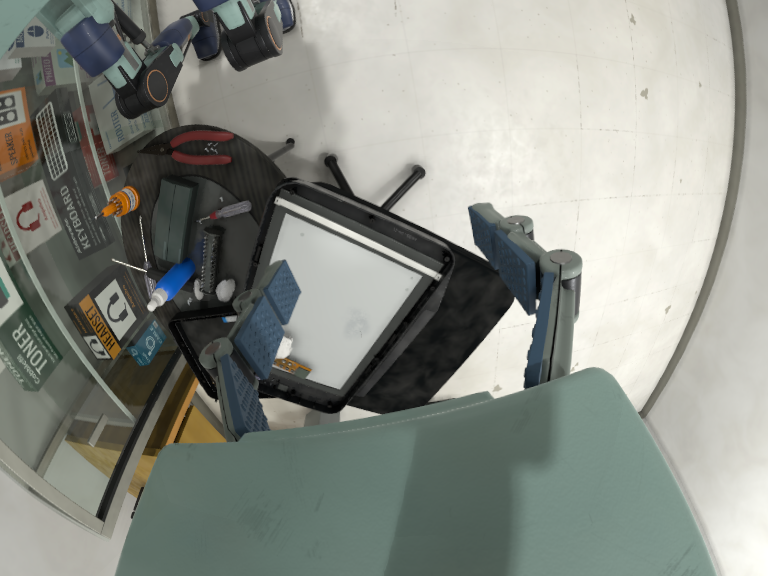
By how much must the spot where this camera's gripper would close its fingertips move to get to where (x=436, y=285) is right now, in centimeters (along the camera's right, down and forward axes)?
(8.0, 1.2, 29.7)

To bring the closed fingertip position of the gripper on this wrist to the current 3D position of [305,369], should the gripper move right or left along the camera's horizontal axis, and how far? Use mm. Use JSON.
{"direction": "left", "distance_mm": 140}

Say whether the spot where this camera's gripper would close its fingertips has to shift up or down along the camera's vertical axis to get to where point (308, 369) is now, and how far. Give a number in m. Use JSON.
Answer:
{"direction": "down", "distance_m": 0.163}

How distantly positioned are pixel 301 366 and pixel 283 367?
0.115ft

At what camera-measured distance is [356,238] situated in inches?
16.76

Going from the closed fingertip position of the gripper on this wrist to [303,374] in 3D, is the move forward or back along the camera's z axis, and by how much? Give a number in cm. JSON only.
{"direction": "forward", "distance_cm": 38.6}

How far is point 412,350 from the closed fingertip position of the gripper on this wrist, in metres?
0.421

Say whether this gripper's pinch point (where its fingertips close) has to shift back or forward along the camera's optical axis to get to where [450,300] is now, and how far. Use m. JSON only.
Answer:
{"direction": "forward", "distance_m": 0.342}

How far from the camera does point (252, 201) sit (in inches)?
20.48

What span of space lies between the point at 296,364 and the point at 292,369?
0.055ft

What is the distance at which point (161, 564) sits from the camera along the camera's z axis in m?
0.028

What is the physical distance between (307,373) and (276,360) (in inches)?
2.43

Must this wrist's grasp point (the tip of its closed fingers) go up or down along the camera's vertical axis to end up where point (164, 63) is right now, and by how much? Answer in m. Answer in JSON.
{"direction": "up", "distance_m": 0.482}

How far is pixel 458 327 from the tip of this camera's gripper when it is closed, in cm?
40.6

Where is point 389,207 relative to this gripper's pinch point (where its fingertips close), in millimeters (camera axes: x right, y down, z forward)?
(19, -233, 788)

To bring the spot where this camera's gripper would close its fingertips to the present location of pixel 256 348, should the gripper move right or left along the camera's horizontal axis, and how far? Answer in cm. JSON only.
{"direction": "left", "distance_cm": 5.3}

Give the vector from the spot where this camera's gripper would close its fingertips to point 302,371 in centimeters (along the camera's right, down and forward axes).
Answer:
(-14.6, 16.7, 38.1)

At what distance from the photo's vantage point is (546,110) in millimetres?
861

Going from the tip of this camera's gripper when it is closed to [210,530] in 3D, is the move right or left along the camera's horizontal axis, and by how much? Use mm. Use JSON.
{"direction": "left", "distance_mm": 25}

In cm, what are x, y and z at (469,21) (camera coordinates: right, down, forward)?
(26.4, -82.2, 70.9)
